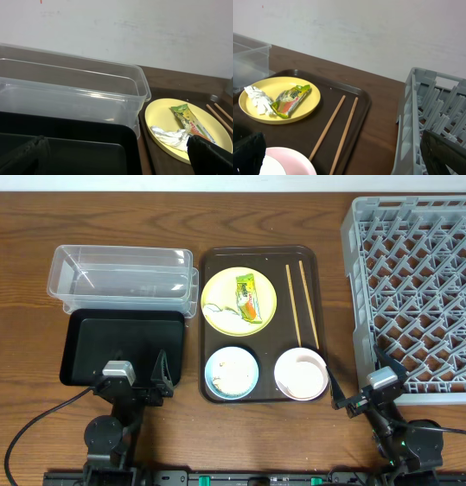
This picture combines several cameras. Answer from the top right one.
the rack at (408, 129) depth estimate (inches): 10
